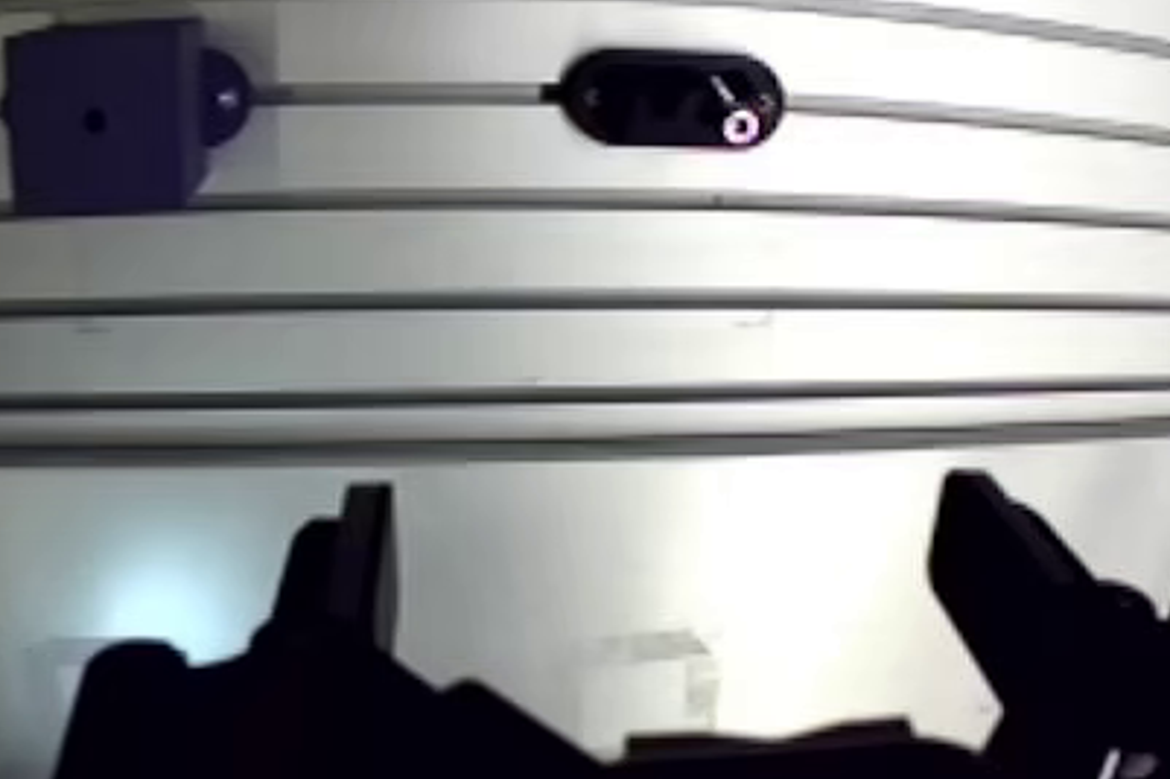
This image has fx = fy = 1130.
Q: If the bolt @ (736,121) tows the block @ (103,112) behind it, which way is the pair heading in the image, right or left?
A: Right.
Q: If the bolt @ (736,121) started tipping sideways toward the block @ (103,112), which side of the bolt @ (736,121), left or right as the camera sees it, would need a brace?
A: Left.
